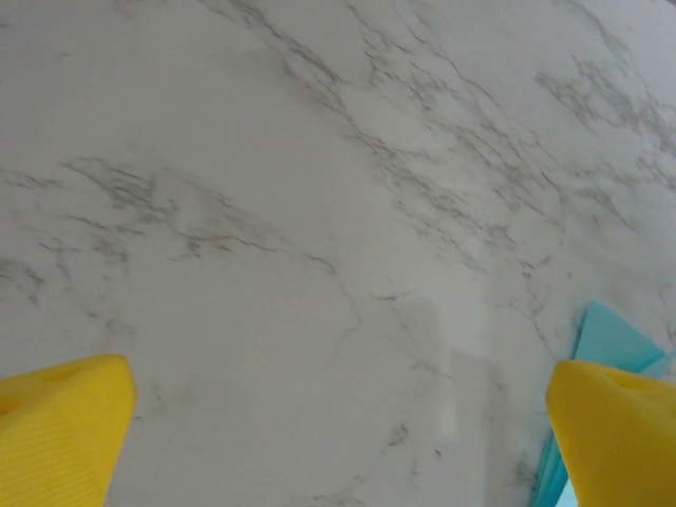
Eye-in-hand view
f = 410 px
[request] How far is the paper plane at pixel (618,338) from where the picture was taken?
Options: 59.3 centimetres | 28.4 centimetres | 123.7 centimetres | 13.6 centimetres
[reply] 28.4 centimetres
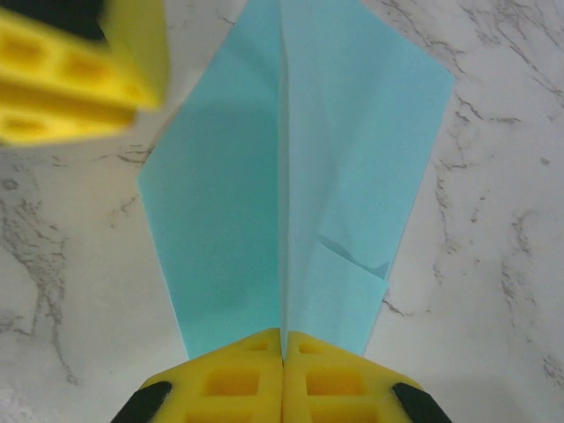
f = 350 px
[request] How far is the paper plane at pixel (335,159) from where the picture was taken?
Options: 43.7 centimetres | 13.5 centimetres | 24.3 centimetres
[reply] 13.5 centimetres
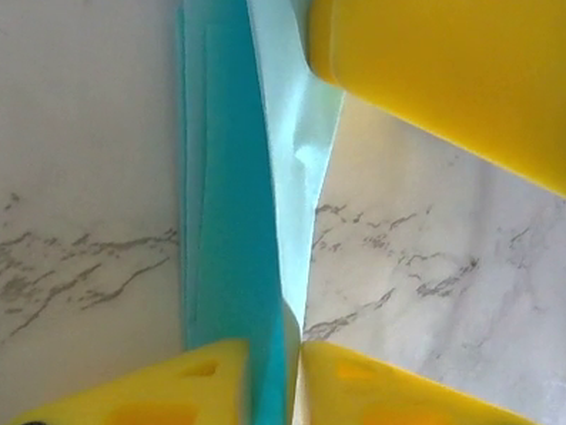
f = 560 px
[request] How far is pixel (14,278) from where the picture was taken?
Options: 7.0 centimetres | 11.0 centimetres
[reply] 7.0 centimetres
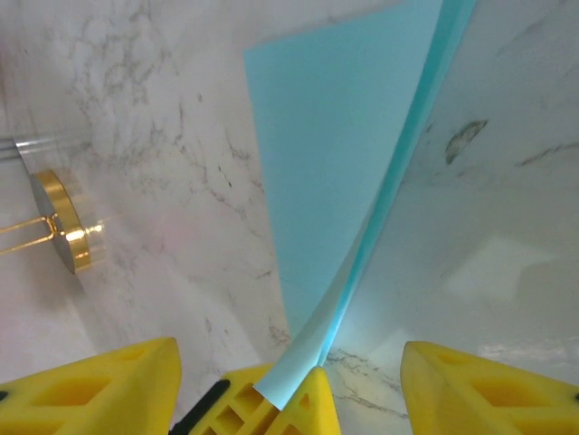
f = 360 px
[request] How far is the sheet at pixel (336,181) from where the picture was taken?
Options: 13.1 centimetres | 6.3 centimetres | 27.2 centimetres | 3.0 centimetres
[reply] 13.1 centimetres
